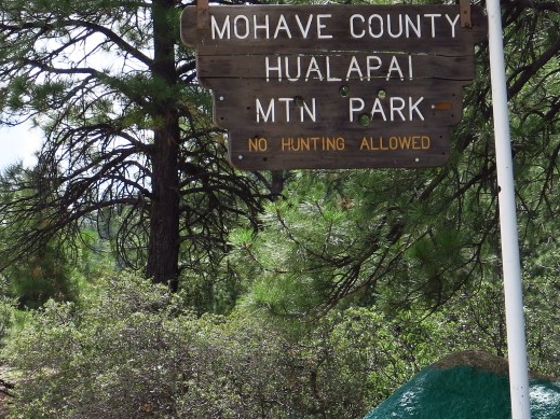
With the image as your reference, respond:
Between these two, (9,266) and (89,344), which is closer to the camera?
(89,344)

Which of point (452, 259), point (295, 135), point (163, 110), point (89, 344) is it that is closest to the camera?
point (295, 135)

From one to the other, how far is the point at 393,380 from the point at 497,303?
37.0 inches

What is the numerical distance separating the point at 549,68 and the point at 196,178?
8438 mm

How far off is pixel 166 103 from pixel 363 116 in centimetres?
920

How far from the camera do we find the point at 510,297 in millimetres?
6528

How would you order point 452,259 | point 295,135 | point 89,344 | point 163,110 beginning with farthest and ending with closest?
point 163,110
point 89,344
point 452,259
point 295,135

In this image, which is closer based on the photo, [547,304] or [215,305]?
[547,304]

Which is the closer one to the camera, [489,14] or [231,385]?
[489,14]

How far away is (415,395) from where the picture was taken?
7576 millimetres

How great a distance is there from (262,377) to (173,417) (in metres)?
0.80

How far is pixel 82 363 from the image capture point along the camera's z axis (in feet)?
34.3

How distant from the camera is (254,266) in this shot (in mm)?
14589

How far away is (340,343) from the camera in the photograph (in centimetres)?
913

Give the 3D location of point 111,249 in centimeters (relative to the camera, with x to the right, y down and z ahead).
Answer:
(-261, 63, 1996)

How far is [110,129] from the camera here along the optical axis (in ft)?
55.2

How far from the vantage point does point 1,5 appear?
1597 cm

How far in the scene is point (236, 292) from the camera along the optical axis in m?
17.4

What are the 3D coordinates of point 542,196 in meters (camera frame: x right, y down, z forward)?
(1.82, -0.09, 8.70)

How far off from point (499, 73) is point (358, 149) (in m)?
0.88

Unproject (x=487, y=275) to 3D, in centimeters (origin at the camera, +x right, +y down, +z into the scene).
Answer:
(149, 47, 902)

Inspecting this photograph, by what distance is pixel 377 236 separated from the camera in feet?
27.6

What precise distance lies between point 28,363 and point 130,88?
4532 mm
